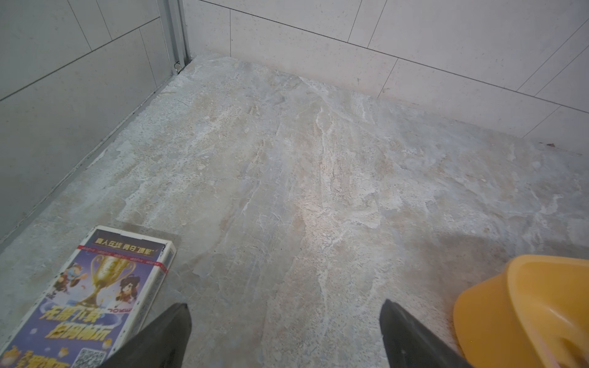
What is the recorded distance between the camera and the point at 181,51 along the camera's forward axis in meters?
0.376

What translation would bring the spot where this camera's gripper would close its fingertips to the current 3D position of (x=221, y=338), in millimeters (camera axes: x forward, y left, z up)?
(47, 46, -45)

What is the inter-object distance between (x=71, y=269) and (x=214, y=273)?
89 millimetres

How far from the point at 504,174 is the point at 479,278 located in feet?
0.737

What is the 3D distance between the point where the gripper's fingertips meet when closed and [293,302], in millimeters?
77

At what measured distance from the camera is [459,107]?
420 millimetres

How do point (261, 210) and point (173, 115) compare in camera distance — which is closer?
point (261, 210)

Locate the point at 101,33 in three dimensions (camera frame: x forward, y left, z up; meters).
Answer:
(0.253, 0.229, 0.180)

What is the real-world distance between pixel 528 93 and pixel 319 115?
0.419m

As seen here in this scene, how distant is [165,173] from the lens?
209 mm

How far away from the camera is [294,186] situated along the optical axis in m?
0.232

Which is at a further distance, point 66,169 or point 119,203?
point 66,169

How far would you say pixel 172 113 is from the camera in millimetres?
265

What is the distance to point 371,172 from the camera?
27.1 centimetres

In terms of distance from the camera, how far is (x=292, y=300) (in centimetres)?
16.5

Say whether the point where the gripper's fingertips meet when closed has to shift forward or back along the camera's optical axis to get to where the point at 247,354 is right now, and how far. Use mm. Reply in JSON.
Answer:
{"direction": "forward", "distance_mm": 44}

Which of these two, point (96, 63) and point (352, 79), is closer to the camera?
point (96, 63)

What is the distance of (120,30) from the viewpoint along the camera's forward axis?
0.906ft

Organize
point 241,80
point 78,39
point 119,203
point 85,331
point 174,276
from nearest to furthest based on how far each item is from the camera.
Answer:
1. point 85,331
2. point 174,276
3. point 119,203
4. point 78,39
5. point 241,80

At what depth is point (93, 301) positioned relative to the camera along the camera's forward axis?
12.7cm

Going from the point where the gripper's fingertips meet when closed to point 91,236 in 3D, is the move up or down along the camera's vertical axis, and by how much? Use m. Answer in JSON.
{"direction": "up", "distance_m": 0.019}

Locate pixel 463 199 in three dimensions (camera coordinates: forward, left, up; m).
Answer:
(0.278, -0.237, -0.012)

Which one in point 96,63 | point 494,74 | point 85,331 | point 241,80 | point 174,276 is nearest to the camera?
point 85,331

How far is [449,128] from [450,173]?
141 millimetres

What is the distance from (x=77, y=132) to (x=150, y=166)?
4.80 inches

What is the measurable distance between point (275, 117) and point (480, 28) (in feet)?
1.204

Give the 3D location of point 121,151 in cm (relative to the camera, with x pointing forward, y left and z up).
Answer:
(21.7, 17.5, 3.8)
